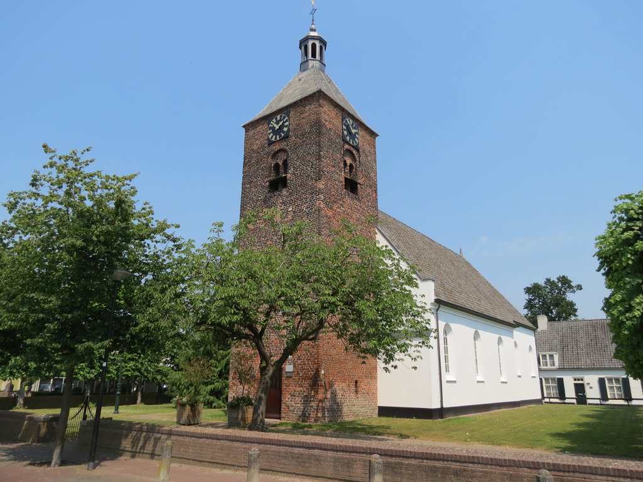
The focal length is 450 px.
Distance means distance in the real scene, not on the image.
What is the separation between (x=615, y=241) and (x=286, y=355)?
32.3ft

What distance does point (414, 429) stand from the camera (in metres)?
16.1

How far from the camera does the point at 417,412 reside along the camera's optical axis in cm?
1942

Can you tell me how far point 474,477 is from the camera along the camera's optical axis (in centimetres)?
785

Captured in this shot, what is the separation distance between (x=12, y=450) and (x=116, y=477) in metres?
5.98

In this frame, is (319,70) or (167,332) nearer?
(167,332)

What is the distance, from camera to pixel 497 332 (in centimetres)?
2773

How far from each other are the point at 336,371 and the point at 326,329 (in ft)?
7.18

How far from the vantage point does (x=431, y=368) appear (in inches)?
768

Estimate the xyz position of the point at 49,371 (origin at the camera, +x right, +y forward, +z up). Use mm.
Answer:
(-6984, 11555, -3343)

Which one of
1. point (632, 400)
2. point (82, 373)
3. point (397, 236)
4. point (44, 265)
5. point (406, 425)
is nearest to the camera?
point (44, 265)

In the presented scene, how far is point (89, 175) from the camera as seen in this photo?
12.6m

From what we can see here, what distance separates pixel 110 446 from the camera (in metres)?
13.2

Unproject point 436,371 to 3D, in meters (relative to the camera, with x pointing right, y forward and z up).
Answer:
(5.05, 19.83, -5.76)

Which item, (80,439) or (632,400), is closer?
(80,439)

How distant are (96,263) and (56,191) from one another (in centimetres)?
229

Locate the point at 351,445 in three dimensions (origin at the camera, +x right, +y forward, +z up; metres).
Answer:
(0.62, 9.17, -4.18)

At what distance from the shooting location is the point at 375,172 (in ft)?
80.1

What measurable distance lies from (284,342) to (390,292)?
6.64 meters

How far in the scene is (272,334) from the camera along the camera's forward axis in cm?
1930

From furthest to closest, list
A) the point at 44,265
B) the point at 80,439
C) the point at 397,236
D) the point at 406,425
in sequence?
the point at 397,236 > the point at 406,425 > the point at 80,439 > the point at 44,265

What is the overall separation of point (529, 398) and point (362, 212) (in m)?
19.1

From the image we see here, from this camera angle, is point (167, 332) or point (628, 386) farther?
point (628, 386)
